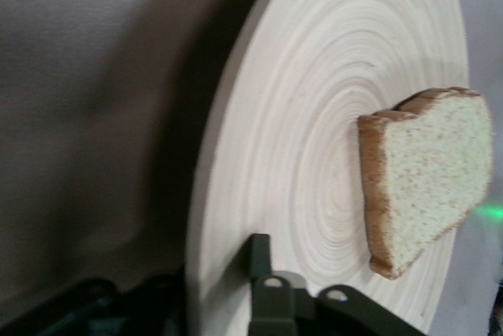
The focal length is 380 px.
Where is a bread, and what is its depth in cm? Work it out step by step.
Position in the image: (425, 150)
Opposite edges: (421, 92), (434, 240)
Apparent span = √((434 − 421)² + (240 − 92)²) = 149 px
Actual span ≈ 11.3 cm
Depth = focal length × actual span ÷ apparent span = 380 × 11.3 ÷ 149 = 28.8 cm
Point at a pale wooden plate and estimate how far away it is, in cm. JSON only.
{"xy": [355, 26], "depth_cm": 20.4}
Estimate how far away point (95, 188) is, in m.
0.128
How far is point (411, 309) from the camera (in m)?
0.297
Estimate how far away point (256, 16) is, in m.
0.123
